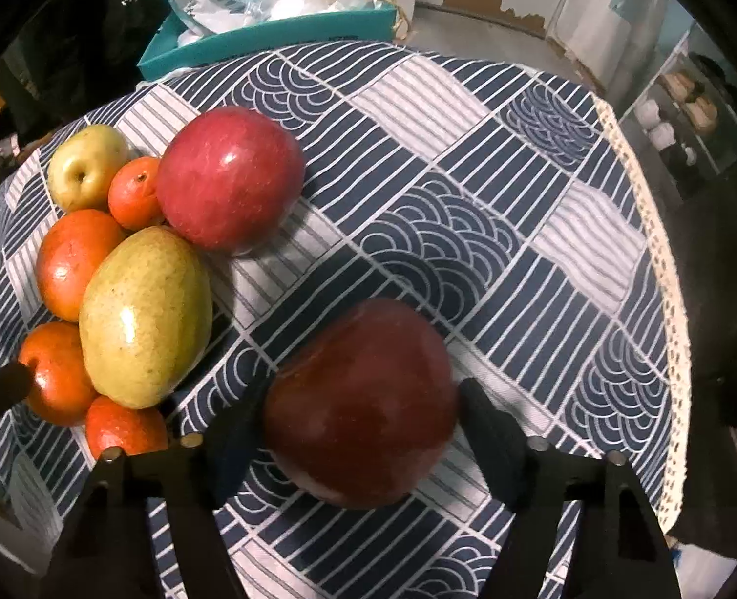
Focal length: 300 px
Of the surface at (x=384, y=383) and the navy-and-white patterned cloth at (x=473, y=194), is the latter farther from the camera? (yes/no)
Yes.
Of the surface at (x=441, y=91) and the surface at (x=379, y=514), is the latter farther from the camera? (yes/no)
No.
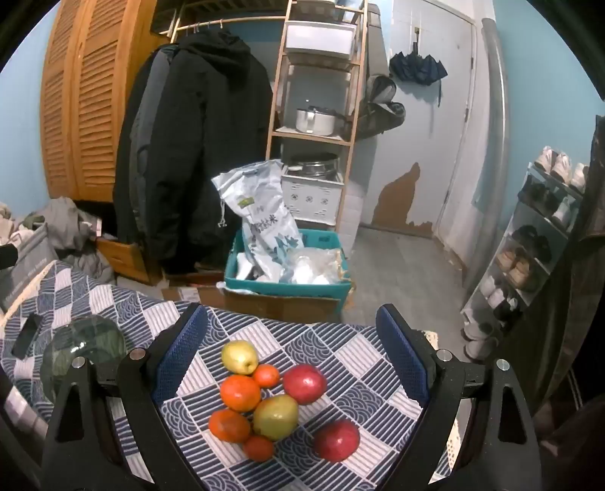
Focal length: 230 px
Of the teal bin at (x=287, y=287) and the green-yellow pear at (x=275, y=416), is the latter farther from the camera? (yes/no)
No.
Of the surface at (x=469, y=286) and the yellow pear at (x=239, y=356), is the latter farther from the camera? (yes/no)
No.
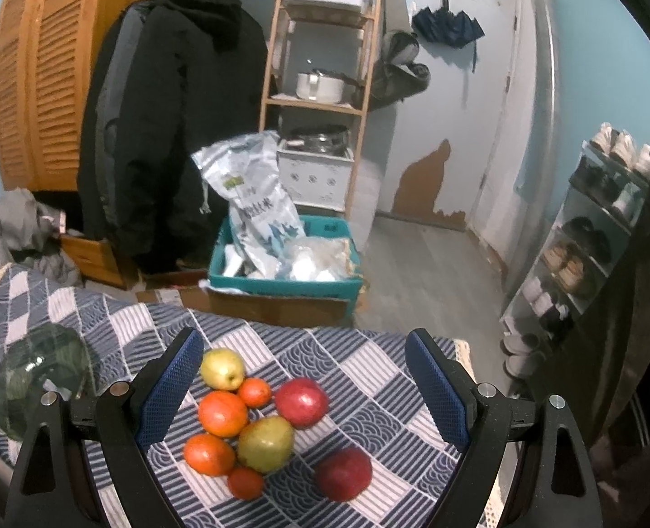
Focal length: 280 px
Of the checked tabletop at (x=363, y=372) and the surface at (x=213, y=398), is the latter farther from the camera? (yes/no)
No.
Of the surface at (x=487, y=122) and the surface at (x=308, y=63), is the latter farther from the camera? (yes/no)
No.
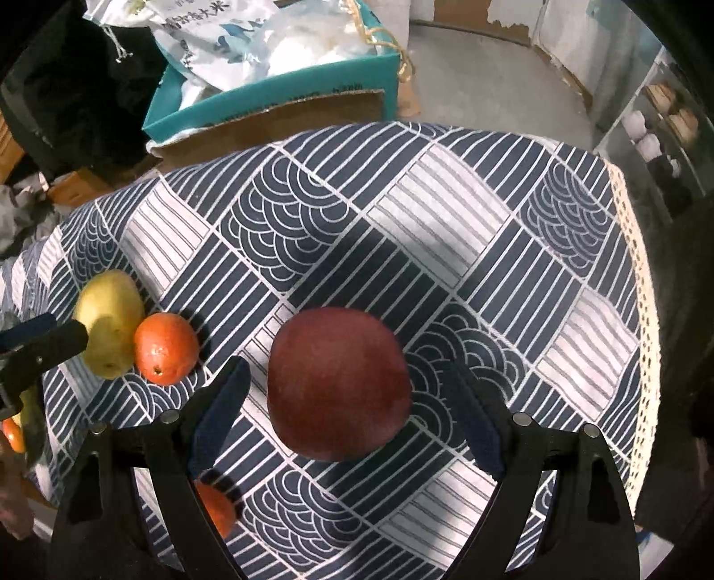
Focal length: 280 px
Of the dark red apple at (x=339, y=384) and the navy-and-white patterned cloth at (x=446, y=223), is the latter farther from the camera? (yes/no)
Yes.
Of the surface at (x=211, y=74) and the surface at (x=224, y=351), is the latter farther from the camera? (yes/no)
No.
